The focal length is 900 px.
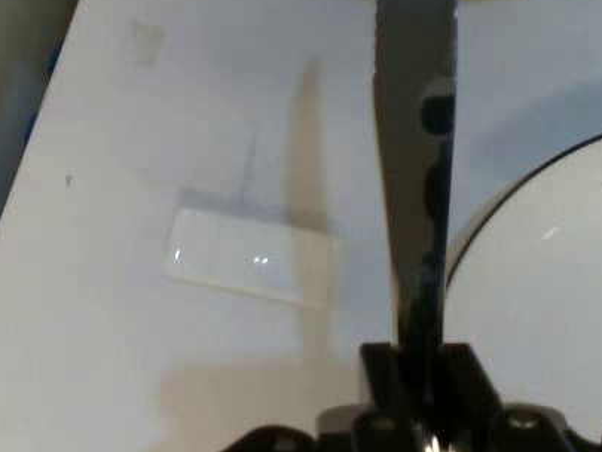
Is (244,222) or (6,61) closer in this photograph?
(244,222)

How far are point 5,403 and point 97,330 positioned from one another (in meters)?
0.057

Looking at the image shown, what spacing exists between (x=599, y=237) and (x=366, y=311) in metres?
0.096

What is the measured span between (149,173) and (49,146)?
0.052 meters

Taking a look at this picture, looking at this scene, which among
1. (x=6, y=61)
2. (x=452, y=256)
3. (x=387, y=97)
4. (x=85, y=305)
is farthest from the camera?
(x=6, y=61)

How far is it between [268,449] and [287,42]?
0.949ft

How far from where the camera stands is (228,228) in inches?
15.11

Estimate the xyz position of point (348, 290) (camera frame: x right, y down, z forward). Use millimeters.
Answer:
(20, 27, 381)

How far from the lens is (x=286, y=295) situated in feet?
1.252

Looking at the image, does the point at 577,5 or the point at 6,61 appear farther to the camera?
the point at 6,61

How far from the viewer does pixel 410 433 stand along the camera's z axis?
0.135 metres

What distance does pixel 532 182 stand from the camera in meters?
0.338

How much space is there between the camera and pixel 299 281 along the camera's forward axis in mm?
382

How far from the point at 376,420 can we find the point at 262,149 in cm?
26.5

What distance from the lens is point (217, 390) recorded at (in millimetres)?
390

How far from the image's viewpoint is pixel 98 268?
407 mm

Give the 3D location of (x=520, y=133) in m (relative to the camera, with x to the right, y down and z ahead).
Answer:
(0.089, -0.038, 0.373)

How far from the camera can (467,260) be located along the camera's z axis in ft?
1.124

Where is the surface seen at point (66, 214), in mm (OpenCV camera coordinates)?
(-109, -5, 413)

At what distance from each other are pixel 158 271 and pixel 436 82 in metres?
0.266

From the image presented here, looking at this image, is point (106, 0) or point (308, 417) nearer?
point (308, 417)

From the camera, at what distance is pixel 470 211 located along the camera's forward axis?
1.226 ft

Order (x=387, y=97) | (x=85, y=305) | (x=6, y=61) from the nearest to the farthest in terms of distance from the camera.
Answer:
(x=387, y=97), (x=85, y=305), (x=6, y=61)
